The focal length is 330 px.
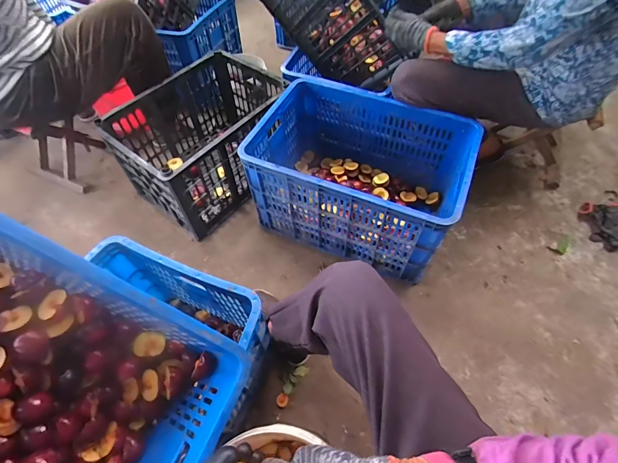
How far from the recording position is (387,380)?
41.2cm

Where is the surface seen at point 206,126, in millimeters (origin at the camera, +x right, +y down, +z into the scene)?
(-382, -391, 1227)

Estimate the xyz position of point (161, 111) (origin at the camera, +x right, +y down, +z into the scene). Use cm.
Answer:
(-47.5, -38.7, 105.6)

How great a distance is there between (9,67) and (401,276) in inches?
45.08

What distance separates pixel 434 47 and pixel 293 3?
0.468 m

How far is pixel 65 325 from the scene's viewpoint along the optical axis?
0.502 meters

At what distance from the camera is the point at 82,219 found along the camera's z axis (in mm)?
1083

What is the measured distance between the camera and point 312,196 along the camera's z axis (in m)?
0.821

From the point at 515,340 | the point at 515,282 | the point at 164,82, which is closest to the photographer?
the point at 515,340

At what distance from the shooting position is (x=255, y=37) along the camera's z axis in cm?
166.1

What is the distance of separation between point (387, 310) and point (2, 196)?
141.3 centimetres

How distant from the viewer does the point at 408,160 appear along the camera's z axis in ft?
3.421

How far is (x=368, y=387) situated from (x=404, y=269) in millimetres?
497

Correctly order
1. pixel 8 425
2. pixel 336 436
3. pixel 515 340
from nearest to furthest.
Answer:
pixel 8 425 < pixel 336 436 < pixel 515 340

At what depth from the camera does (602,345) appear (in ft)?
2.644

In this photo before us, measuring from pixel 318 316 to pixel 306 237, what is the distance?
1.708ft

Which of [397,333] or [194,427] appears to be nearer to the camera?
[397,333]

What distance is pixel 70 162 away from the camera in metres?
1.144

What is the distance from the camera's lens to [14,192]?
1161mm

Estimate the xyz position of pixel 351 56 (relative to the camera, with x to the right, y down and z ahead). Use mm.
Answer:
(140, -577, 1081)

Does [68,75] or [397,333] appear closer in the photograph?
[397,333]

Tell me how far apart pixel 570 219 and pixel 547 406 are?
568mm

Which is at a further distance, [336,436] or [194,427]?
[336,436]
